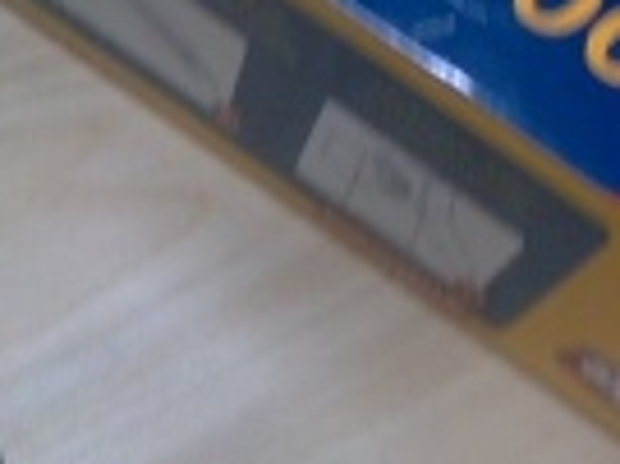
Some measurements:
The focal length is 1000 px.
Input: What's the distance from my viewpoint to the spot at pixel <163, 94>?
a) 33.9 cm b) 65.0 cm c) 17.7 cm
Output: c
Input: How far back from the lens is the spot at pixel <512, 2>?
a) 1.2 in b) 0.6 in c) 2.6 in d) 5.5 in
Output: d
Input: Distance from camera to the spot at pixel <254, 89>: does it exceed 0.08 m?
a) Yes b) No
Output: a
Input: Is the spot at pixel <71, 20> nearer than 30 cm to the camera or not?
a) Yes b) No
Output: a
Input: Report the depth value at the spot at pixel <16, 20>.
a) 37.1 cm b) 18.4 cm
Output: b
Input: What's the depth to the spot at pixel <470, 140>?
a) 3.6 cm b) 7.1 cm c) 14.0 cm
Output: c
